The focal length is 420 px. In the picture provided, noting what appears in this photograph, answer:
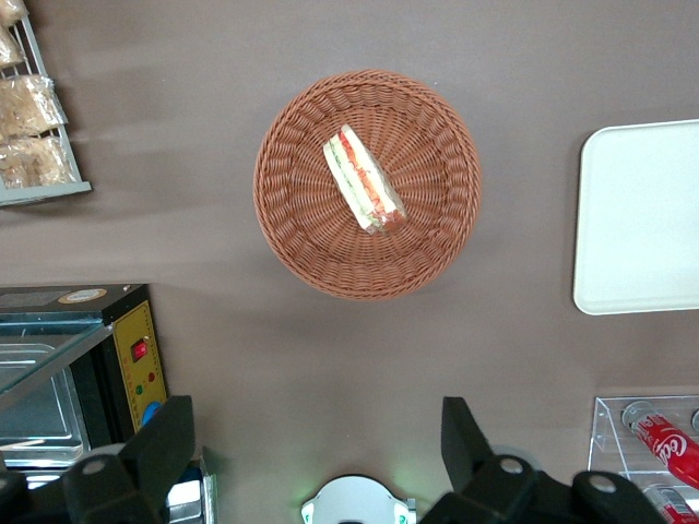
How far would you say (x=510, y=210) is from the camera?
596 mm

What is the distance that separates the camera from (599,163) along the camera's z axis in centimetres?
56.9

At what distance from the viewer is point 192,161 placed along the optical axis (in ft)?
1.977

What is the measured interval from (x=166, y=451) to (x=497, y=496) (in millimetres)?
95

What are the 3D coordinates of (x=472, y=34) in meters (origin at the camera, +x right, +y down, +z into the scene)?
(0.153, -0.299, 0.538)

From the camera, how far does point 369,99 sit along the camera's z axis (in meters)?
0.542

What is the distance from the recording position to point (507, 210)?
59.6cm

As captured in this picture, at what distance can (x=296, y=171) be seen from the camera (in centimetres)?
58.6

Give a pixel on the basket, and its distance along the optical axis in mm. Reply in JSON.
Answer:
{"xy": [294, 235], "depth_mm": 598}

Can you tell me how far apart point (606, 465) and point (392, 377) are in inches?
15.38

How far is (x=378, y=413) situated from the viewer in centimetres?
69.9

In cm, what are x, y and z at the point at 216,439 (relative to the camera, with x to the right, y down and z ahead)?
(-23.5, 29.8, 73.1)

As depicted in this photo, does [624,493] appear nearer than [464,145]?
Yes

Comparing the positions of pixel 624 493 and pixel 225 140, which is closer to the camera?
pixel 624 493

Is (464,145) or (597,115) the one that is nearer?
(464,145)

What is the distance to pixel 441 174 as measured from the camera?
57.4 centimetres

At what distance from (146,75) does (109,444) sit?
517mm

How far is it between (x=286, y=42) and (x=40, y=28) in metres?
0.331
